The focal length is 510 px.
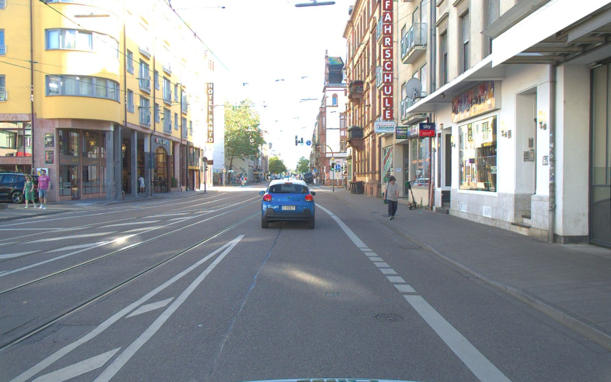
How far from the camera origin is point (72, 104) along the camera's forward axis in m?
32.0

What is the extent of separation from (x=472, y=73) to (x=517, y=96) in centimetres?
133

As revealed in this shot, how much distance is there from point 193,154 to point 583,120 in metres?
53.2

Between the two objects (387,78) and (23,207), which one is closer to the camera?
(23,207)

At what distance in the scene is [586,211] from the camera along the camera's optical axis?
1091cm

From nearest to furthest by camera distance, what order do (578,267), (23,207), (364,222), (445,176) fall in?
1. (578,267)
2. (364,222)
3. (445,176)
4. (23,207)

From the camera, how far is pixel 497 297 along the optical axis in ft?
23.1

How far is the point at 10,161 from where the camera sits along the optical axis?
3232 centimetres

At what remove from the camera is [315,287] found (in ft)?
24.2

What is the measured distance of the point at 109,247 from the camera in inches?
445

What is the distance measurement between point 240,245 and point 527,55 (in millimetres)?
7304

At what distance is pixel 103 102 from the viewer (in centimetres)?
3297

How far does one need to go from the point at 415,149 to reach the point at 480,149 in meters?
7.73

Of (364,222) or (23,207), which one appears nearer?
(364,222)

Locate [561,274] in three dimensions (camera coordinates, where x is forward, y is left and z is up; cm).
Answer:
(796, -389, -128)

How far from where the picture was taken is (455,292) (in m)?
7.31

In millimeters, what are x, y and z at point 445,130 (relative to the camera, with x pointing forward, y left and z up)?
(20061, -5275, 2113)

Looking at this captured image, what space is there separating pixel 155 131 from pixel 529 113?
119ft

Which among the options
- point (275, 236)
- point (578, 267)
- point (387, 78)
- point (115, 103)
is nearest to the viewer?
point (578, 267)

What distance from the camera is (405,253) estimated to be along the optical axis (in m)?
11.0

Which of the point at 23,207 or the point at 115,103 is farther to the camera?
the point at 115,103

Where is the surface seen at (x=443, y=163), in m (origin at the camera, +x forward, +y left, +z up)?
(20.03, -5.19, 0.91)

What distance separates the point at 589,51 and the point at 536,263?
411 cm
